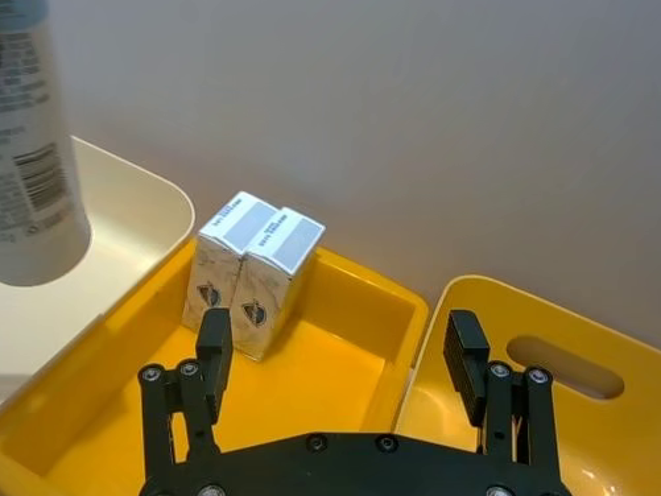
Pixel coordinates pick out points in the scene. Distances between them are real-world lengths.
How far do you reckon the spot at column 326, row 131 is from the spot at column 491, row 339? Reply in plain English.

Around 19.1 cm, point to point.

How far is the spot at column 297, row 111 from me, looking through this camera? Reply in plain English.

Somewhere near 36.3 cm.

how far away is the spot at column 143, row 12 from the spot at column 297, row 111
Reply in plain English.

That's roughly 14.0 cm.

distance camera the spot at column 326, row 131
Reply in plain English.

Looks like 36.3 cm.

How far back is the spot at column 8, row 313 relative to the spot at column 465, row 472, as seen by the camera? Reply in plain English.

26.3 cm more distance.

